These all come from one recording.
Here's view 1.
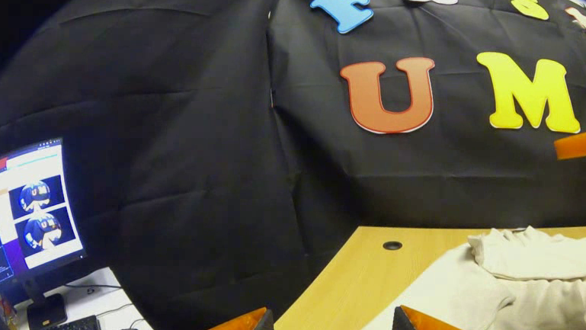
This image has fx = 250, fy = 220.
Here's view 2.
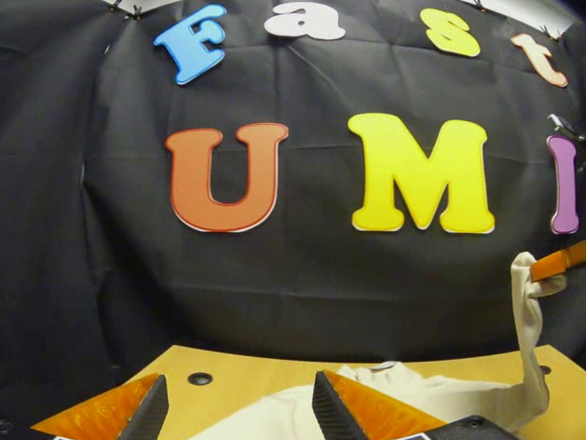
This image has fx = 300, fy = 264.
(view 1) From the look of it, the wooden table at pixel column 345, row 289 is 39.1cm from the camera.
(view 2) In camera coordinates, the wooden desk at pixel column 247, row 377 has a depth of 50.9cm.
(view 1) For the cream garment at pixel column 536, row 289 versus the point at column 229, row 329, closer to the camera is the point at column 229, row 329.
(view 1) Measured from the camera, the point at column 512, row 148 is 50.4cm away.
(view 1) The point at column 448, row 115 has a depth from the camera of 62.1cm.
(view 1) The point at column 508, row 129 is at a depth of 50.9cm.
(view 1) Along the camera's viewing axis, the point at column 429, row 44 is 63.0cm out.
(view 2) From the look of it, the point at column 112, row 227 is 68.5cm from the camera.
